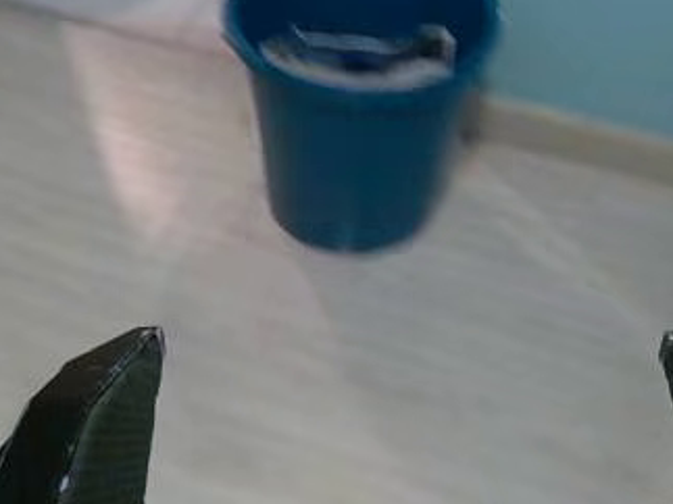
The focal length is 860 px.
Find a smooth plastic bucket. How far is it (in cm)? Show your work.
Location: (359, 88)
Edges: (229, 44), (457, 126)
Apparent size = sqrt((457 - 229)^2 + (126 - 44)^2) = 242 px
Actual size: about 23.6 cm
Depth = focal length * actual size / apparent size = 860 * 23.6 / 242 = 83.9 cm
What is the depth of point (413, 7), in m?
0.95
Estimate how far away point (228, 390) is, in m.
0.87
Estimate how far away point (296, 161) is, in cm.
86.8
